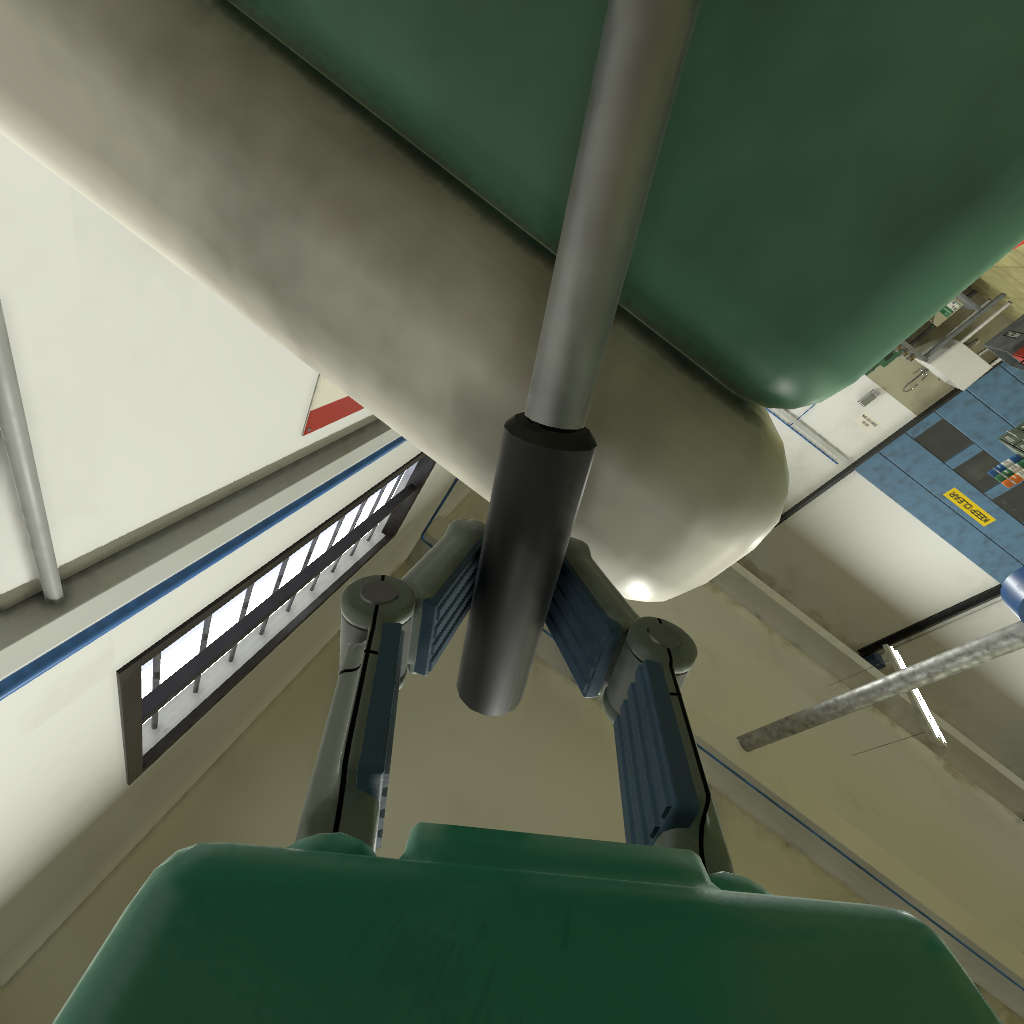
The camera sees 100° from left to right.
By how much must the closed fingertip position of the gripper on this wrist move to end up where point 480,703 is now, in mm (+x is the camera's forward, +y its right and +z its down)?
(2, -10, 38)

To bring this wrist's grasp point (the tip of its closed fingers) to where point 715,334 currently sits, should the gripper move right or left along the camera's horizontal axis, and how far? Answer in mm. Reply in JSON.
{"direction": "right", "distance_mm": 51}

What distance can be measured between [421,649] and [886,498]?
8.949 metres

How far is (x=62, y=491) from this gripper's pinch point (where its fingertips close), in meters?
0.688

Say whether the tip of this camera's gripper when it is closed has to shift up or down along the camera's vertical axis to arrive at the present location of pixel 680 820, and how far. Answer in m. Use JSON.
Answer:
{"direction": "down", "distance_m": 0.026}

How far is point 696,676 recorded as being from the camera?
532.3 cm

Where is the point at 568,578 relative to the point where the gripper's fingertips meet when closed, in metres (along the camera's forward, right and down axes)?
(-0.012, 0.015, -0.001)

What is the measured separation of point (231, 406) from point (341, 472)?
1.744 feet

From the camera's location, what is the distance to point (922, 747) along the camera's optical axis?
7171mm

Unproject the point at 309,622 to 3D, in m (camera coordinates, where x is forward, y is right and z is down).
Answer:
(2.257, -1.068, 0.583)

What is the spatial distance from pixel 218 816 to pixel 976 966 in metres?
7.114

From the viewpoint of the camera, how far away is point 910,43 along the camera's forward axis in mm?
75

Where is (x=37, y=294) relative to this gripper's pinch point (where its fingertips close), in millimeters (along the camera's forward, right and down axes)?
(256, -424, -213)

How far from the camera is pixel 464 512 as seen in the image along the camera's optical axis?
16.741 ft

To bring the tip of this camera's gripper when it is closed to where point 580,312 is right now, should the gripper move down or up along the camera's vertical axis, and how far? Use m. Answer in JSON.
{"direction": "up", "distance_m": 0.057}

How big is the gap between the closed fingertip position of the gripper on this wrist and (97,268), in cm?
54.8

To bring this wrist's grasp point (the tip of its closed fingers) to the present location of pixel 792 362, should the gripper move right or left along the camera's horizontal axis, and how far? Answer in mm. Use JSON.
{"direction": "right", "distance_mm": 67}

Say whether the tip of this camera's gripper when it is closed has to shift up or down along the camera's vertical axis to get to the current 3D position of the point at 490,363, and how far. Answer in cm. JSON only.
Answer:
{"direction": "up", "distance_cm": 6.0}

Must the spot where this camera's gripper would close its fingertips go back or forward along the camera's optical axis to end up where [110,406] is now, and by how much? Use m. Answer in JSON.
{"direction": "forward", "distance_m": 0.385}

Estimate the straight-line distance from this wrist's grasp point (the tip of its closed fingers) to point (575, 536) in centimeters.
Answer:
2.5
